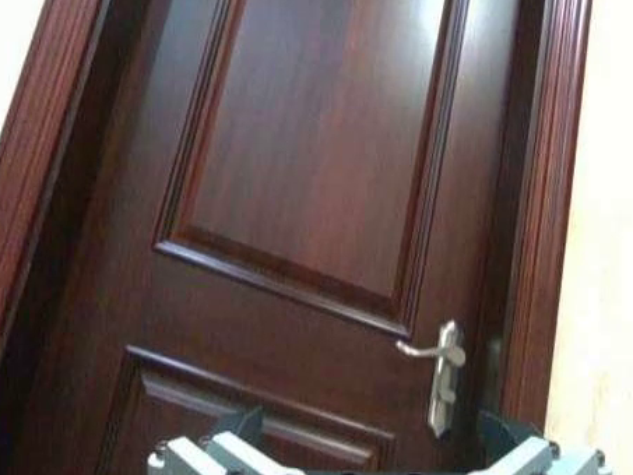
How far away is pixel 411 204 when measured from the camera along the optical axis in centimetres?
81.4

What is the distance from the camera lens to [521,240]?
71.0 centimetres

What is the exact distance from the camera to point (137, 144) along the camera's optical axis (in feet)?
2.626

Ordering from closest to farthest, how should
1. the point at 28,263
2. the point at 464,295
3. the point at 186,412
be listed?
the point at 28,263 → the point at 186,412 → the point at 464,295

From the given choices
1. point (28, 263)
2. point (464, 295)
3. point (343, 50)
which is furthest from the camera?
point (343, 50)

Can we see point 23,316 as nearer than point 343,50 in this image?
Yes

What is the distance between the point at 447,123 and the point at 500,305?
280mm

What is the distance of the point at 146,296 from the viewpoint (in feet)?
2.473

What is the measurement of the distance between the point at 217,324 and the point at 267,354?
3.55 inches

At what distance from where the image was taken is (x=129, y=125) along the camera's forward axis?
2.642 feet

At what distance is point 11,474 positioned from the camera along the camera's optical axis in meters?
0.688

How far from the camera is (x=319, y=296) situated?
0.772m

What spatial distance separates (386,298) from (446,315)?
0.358ft

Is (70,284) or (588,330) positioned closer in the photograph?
(588,330)

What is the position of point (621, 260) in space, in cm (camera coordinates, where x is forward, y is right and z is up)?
(71.4, 50.7, -2.8)

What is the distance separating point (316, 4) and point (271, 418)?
1.889ft

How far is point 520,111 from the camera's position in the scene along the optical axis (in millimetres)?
808

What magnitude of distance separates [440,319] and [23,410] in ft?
2.191

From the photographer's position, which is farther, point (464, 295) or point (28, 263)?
point (464, 295)

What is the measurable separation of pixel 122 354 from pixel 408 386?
468 millimetres

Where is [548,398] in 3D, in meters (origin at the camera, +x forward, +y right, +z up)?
(0.665, 0.359, -0.186)

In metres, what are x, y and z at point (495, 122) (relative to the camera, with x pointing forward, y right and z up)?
(0.851, 0.343, 0.166)

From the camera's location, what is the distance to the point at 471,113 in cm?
85.2
